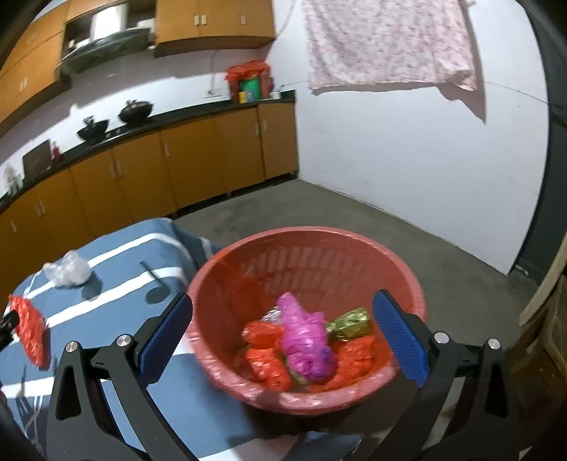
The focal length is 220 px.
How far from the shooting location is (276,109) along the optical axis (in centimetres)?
165.9

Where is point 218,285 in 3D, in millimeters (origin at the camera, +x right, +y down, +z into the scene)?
(-91, 76, 288)

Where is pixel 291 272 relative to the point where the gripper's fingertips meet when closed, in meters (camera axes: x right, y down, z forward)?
(0.013, 0.039, 0.255)

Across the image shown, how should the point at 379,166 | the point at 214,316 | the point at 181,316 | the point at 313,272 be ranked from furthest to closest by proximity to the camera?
the point at 379,166, the point at 313,272, the point at 214,316, the point at 181,316

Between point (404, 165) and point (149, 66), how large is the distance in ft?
7.457

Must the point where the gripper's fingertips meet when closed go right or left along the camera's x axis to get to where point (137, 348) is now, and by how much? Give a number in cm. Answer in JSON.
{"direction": "left", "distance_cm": 5.3}

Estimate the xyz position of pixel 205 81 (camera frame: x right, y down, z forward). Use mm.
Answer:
(-766, -1457, 1678)

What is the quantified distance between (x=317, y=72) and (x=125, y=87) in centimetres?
168.9

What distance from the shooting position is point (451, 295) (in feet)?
2.362

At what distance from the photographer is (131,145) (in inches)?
45.76

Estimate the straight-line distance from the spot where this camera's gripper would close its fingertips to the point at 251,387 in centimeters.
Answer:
9.4

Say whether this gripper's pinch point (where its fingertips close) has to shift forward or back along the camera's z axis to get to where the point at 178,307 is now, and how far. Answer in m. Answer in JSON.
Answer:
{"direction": "back", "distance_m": 0.041}

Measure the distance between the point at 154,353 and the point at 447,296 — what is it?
1.037 m

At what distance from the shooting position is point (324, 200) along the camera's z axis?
1.627m

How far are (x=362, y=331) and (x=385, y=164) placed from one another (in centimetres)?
123.2

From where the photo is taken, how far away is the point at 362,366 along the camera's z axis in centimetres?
23.6

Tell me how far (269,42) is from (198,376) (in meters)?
2.485

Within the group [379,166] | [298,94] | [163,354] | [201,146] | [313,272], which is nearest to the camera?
[163,354]

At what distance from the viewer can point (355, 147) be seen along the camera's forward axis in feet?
4.575

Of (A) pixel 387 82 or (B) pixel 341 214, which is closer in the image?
(A) pixel 387 82

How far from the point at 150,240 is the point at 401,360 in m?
0.421

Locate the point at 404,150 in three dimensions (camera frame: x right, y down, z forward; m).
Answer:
(0.712, -0.471, 1.085)

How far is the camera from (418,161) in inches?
40.76

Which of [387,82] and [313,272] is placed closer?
[313,272]

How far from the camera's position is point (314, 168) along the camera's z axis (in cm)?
185.4

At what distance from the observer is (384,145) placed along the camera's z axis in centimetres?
119.1

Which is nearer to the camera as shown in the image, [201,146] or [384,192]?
[384,192]
